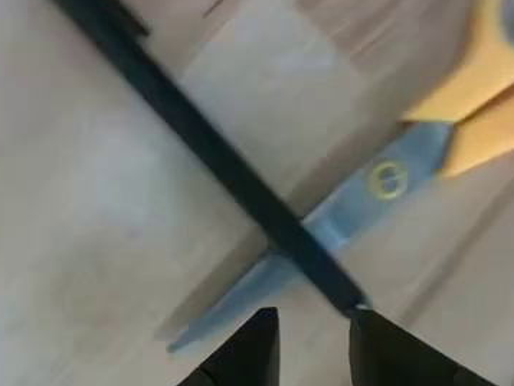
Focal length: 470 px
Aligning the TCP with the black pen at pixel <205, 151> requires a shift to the left.
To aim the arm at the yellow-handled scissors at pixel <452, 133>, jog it 41 millimeters right and 40 millimeters up.
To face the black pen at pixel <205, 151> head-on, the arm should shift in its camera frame up.
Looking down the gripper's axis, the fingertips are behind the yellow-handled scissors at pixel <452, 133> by 48 millimeters.
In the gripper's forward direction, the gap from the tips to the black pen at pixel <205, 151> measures 30 millimeters.
